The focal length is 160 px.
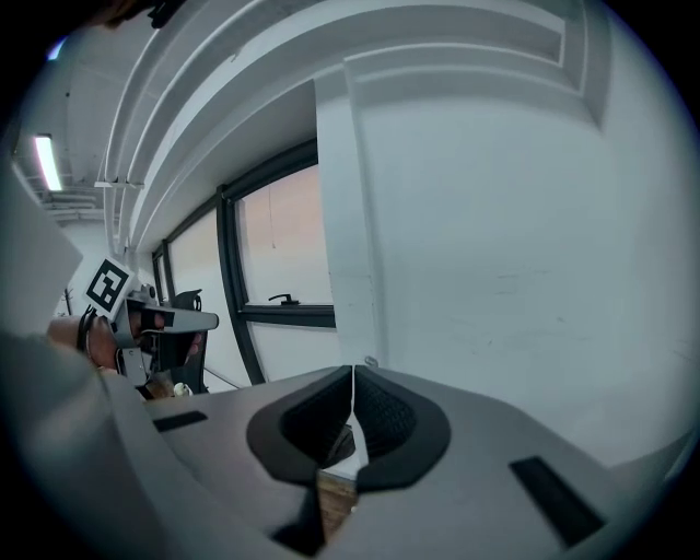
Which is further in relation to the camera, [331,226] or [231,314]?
[231,314]

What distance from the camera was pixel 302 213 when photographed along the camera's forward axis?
789mm

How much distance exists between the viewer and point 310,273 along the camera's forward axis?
83.5cm

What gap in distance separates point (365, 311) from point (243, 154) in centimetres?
100.7

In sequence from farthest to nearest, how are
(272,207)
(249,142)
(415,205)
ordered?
(272,207) → (249,142) → (415,205)

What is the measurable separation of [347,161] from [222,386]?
7.103ft

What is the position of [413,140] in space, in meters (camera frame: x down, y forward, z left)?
(-0.371, 0.333, -0.158)

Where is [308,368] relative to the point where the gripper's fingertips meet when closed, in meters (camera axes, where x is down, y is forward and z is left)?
(0.464, 0.831, 0.262)

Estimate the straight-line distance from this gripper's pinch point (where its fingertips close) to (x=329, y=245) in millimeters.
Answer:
332

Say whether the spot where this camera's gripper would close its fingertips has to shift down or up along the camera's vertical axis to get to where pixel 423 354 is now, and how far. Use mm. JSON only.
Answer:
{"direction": "down", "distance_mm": 140}

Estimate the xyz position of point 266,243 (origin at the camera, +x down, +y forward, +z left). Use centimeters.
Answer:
(-24.1, 89.8, 51.1)

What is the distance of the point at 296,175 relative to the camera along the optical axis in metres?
0.760

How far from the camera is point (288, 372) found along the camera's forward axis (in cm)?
101.6

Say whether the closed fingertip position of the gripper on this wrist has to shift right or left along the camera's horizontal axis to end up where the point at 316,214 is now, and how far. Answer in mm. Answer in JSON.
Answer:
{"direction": "left", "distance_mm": 170}

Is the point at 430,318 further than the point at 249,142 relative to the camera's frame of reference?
No

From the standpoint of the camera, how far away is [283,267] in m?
0.884

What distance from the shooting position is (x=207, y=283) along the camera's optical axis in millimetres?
1199

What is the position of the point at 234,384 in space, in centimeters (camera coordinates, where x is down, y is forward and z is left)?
(104.6, 134.8, 123.0)

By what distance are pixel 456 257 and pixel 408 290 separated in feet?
0.465

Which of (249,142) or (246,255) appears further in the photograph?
(246,255)

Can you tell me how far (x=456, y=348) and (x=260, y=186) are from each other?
1.174 m

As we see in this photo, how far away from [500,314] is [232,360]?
187.2 centimetres

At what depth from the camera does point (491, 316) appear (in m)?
0.339

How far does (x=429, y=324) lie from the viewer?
39.6 cm

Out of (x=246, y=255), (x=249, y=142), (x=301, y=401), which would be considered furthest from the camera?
(x=246, y=255)

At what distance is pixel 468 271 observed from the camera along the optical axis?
347 mm

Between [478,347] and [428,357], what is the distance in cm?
13.8
